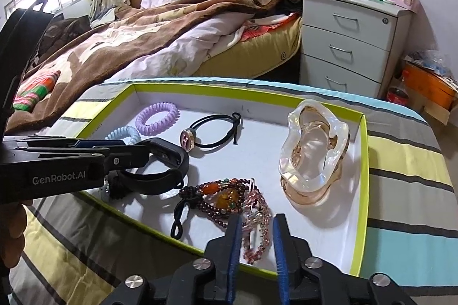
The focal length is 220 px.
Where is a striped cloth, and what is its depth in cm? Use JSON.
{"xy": [81, 251], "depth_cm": 13.6}
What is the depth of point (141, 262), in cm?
13.5
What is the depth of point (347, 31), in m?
0.665
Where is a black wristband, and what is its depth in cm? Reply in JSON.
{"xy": [187, 140], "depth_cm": 18.9}
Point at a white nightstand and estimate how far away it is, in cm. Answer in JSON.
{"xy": [351, 38], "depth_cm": 67.1}
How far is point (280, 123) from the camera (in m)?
0.217
